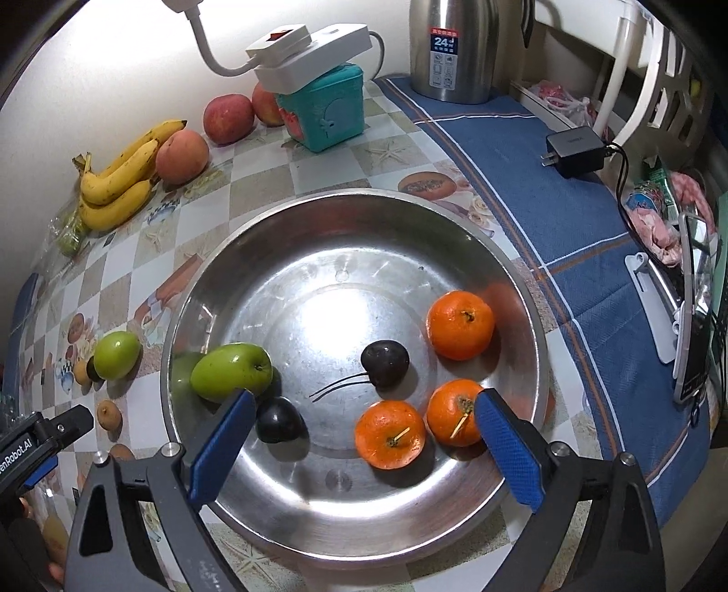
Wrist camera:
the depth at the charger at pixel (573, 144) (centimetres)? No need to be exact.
19 cm
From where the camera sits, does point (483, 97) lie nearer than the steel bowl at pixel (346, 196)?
nope
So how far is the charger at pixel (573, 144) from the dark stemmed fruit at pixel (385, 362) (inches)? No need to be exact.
12 in
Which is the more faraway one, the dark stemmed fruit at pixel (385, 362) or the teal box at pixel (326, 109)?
the teal box
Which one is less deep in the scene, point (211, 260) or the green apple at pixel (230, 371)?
the green apple at pixel (230, 371)
